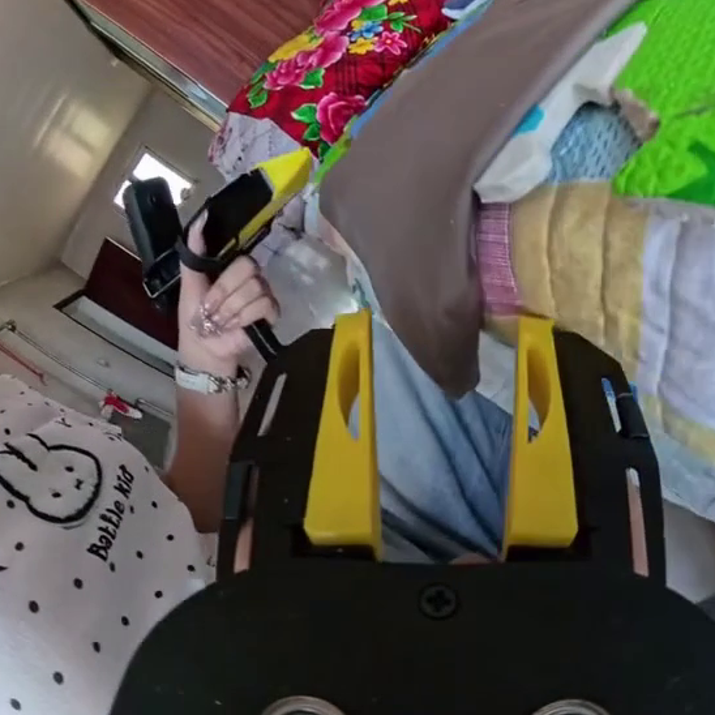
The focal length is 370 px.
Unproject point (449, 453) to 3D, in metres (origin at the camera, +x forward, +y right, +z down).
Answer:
(0.419, 0.105, 0.115)

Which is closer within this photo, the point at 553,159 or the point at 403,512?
the point at 553,159

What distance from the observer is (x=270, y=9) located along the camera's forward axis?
118.1 cm

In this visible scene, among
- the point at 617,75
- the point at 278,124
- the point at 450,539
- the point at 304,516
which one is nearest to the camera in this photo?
the point at 304,516

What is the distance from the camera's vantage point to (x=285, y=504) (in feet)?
0.232

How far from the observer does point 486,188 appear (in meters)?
0.151

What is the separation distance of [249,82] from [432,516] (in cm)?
125.6

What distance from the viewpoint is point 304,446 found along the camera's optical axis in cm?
8.0

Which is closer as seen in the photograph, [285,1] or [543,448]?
[543,448]

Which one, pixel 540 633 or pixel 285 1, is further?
pixel 285 1

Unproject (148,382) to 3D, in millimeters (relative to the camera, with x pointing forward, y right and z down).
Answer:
(3874, -2362, 319)

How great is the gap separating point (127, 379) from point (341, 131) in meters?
3.951

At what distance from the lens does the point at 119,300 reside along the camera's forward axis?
12.773 feet

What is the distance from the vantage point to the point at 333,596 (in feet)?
0.166

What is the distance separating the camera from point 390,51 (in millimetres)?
684

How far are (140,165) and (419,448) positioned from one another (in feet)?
16.214

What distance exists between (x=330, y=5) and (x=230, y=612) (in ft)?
4.601

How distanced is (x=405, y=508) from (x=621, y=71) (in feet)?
1.381

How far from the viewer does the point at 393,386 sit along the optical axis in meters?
0.455

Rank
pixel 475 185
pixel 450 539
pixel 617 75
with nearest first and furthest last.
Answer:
pixel 617 75, pixel 475 185, pixel 450 539

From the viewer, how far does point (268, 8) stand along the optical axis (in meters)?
1.173

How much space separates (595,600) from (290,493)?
0.058m

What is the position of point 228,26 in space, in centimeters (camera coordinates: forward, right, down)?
(117.8, -65.9, -139.5)
